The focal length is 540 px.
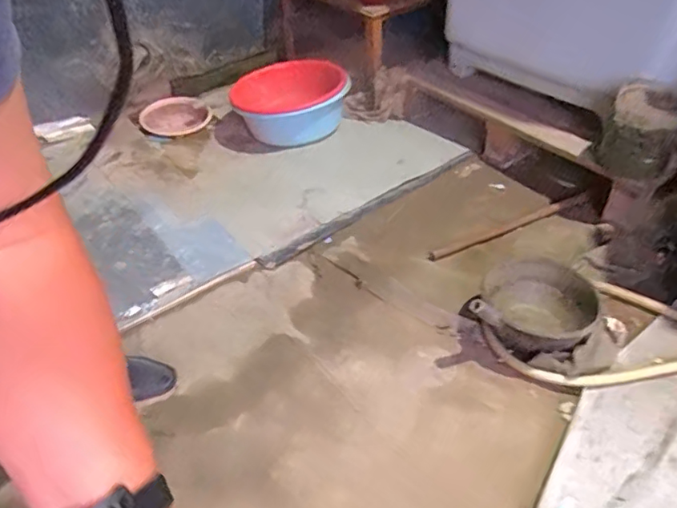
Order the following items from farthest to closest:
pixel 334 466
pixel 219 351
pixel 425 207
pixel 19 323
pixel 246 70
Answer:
pixel 246 70
pixel 425 207
pixel 219 351
pixel 334 466
pixel 19 323

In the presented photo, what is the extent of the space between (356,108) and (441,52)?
0.319m

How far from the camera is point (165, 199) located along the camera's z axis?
1502 mm

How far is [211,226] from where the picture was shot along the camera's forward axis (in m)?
1.404

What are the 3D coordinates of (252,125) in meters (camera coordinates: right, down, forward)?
(-0.283, -0.424, 1.763)

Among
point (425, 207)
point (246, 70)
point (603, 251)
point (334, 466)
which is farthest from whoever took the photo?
point (246, 70)

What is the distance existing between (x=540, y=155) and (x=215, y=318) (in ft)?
3.210

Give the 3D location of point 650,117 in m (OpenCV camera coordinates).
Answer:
(0.657, -0.287, 1.136)

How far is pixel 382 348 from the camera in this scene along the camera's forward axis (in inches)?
42.81

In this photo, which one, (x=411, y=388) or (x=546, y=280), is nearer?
(x=411, y=388)

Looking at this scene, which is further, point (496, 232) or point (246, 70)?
point (246, 70)

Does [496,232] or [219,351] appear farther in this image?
[496,232]

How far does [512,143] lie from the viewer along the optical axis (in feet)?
4.875

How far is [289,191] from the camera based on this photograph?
1.556 m

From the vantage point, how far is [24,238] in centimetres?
29.3

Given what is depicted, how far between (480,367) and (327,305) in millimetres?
358

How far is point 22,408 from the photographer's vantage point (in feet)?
0.914

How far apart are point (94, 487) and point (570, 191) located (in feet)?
4.590

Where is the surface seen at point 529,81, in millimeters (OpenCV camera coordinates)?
(513, -462, 1441)

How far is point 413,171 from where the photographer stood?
1522mm

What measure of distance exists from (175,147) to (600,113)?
1237 millimetres

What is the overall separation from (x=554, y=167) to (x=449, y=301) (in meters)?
0.580

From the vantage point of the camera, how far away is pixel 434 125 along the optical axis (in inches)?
64.30
